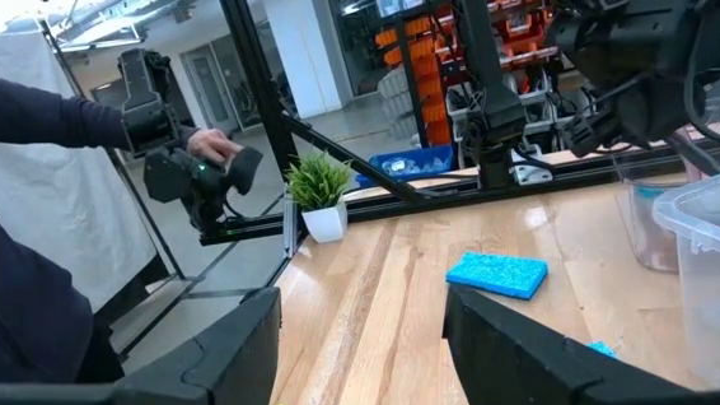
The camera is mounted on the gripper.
From where the picture was taken, the sponge bin at <690, 208> is about 29 centimetres away.
Distance from the fingertips to the blue sponge at <509, 275>: 43 centimetres.
